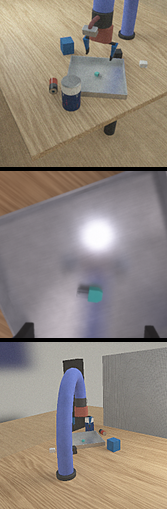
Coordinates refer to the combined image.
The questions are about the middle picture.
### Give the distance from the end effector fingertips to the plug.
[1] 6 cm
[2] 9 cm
2

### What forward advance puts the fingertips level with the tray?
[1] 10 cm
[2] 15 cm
1

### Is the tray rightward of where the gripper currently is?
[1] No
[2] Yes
2

